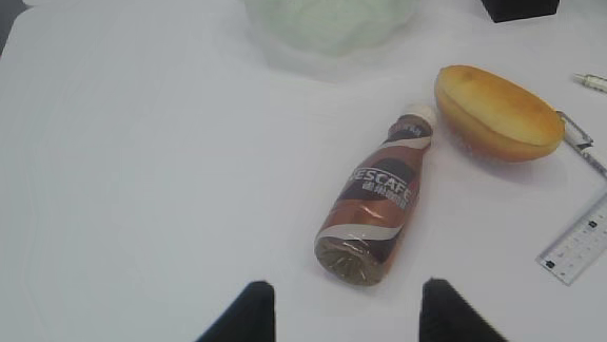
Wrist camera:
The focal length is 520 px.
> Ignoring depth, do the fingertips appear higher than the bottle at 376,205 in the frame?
no
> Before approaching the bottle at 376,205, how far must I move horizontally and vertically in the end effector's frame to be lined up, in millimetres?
right 23, down 75
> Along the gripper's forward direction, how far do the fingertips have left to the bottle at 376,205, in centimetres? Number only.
23.5
